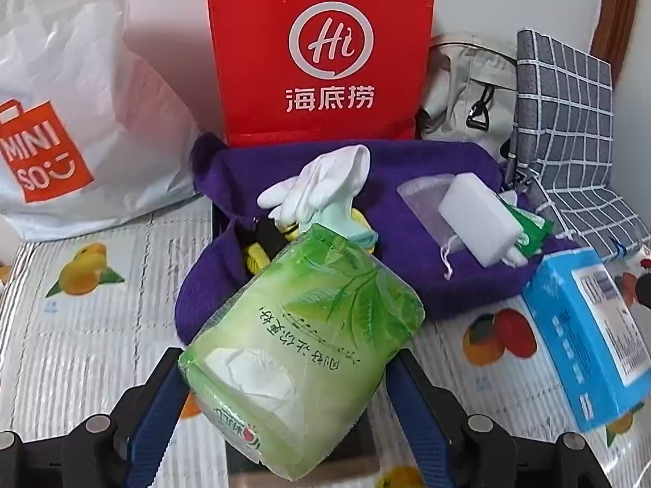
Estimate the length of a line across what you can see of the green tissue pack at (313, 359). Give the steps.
Physical span ≈ 5.6 cm
Endpoints: (234, 296), (368, 403)
Span in the image = √((368 − 234)² + (403 − 296)²) = 171 px
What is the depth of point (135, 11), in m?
0.31
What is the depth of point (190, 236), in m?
0.34
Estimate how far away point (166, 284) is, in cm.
30.0
